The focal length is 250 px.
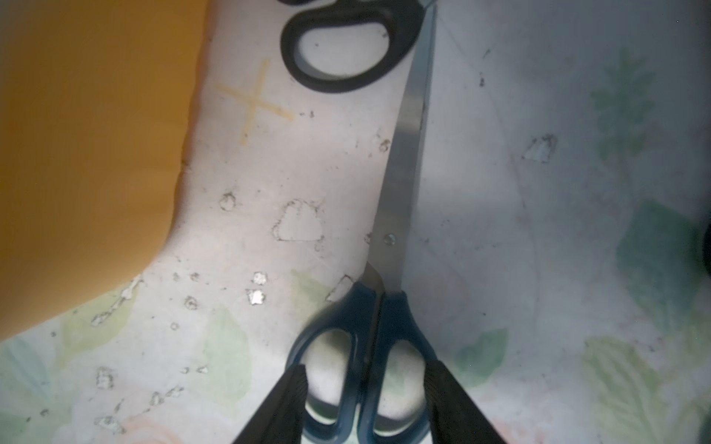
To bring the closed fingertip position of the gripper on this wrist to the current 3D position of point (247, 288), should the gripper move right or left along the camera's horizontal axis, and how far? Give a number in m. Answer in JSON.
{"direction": "left", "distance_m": 0.050}

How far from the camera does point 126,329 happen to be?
0.392 ft

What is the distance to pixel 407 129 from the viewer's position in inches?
3.87

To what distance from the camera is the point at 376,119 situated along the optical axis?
0.099 metres

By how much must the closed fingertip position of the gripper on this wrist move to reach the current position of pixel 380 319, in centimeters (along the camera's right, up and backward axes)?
(0.9, 1.4, -1.1)

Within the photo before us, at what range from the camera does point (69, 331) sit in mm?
122

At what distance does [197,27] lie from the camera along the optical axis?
0.095 m

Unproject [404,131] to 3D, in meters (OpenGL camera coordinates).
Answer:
(0.019, 0.035, -0.099)

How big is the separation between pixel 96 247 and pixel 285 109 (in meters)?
0.079

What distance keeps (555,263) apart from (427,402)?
0.073 meters

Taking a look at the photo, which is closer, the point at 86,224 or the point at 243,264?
the point at 86,224

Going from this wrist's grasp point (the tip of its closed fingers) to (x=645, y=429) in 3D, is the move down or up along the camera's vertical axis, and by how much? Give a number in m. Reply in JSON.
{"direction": "down", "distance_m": 0.033}

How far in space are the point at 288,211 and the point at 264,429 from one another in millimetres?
70

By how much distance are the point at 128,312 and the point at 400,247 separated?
13.1cm

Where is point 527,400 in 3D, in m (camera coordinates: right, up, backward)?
(0.076, -0.072, -0.112)

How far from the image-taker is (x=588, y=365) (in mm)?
108

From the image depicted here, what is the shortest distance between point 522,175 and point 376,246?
0.208ft

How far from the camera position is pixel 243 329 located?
115mm

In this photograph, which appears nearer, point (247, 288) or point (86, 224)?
point (86, 224)

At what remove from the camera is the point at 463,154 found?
98mm

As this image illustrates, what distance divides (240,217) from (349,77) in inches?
2.76

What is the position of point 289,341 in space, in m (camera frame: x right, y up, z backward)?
(-0.031, -0.049, -0.115)

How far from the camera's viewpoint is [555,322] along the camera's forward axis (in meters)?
0.106

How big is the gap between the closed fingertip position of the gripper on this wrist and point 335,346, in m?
0.019
